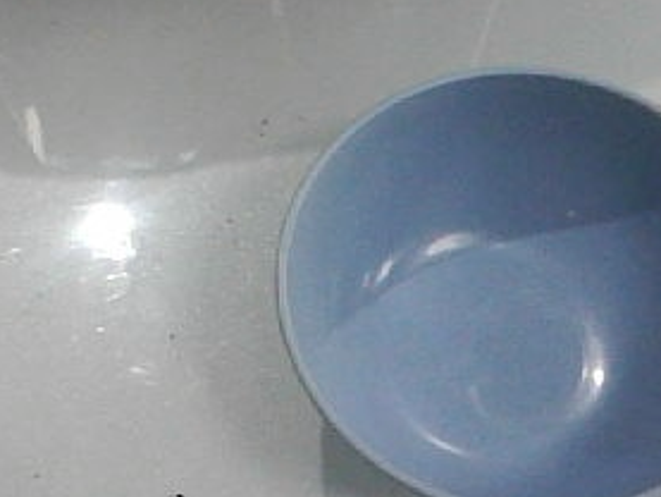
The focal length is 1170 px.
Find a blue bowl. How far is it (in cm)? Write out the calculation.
Position in the image: (530, 273)
Edge pixels: (411, 483), (643, 105)
Span in pixels = sqrt((643 - 411)^2 + (483 - 105)^2) = 444 px
True span ≈ 12.8 cm
Depth = focal length * true span / span in pixels = 1170 * 12.8 / 444 = 33.7 cm
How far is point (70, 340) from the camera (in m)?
0.378
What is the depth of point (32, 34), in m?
0.421
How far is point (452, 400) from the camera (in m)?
0.363
